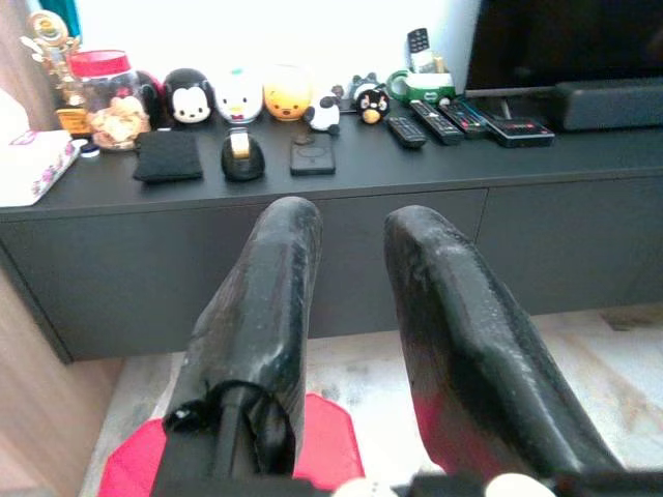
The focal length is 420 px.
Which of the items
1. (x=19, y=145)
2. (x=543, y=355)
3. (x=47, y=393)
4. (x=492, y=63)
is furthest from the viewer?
(x=492, y=63)

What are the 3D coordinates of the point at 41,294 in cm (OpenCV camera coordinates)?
(-46.6, 8.6, 67.7)

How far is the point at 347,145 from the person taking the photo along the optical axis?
2.511 feet

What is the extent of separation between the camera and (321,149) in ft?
2.389

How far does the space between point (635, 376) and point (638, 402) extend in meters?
0.075

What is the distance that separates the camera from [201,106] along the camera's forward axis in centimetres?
82.1

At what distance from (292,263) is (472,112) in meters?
0.886

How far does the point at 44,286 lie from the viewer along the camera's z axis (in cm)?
66.6

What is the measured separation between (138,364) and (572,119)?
1107 mm

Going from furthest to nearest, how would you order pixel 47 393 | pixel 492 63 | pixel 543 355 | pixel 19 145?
pixel 492 63
pixel 47 393
pixel 19 145
pixel 543 355

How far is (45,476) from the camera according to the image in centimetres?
70.5

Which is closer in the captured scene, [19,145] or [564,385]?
[564,385]

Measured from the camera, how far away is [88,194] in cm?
62.6

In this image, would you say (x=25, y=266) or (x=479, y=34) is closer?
(x=25, y=266)

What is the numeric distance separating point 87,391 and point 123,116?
0.555 metres

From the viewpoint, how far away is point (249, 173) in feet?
2.123

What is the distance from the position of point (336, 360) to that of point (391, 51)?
74.0 cm

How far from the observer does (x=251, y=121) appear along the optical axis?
2.811 ft

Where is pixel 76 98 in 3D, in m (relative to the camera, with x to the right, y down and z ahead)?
(-0.476, -0.270, 0.784)

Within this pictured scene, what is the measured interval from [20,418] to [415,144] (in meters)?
0.790

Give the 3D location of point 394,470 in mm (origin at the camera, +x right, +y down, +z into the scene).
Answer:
(131, 454, 819)

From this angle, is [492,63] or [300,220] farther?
[492,63]

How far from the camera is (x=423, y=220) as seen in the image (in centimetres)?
8.2
